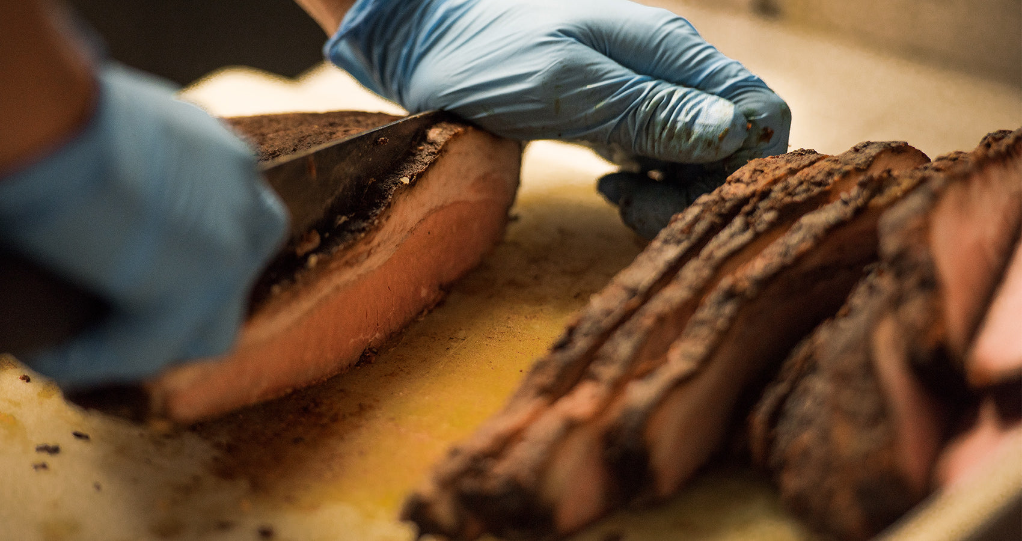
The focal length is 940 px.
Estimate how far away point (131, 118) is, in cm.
30.8
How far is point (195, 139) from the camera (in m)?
0.320
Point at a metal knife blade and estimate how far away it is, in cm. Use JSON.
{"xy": [340, 168], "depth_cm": 41.3}
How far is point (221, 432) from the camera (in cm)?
39.3
